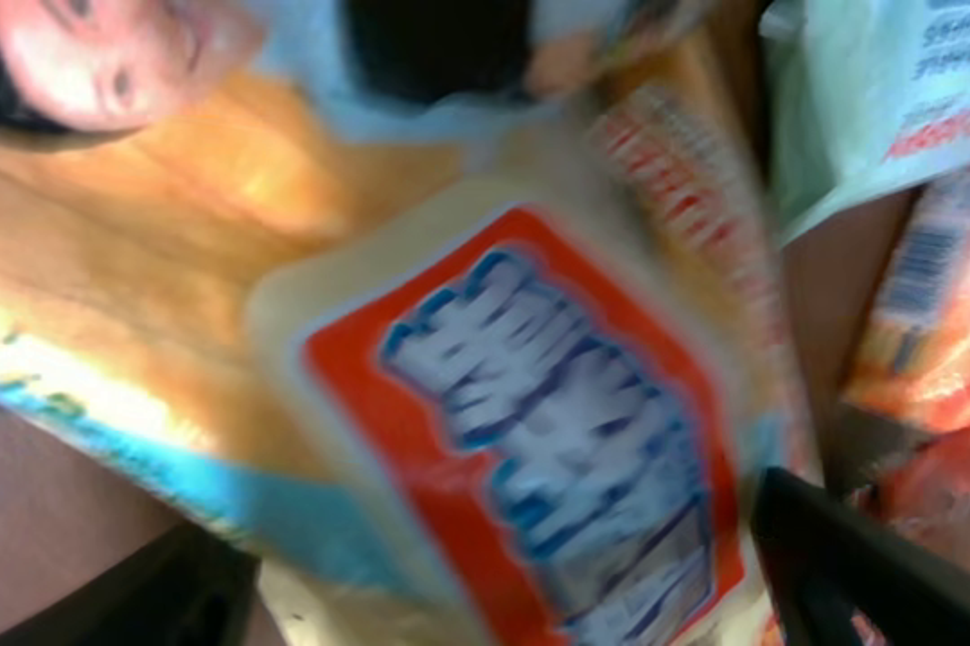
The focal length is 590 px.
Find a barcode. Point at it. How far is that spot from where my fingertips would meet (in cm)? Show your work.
Where the fingertips would meet: pixel (485, 534), depth ≈ 9.5 cm
Barcode: pixel (913, 296), depth ≈ 16.2 cm
Forward = object depth - fingertip depth = 16.2 - 9.5 = 6.7 cm
Right of the fingertips ≈ 12.0 cm
Down from the fingertips ≈ -4.1 cm
Straight-line distance = sqrt(forward^2 + right^2 + down^2) = sqrt(6.7^2 + 12.0^2 + (-4.1)^2) = 14.3 cm
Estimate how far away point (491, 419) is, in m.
0.065
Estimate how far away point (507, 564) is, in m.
0.069
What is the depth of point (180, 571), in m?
0.066
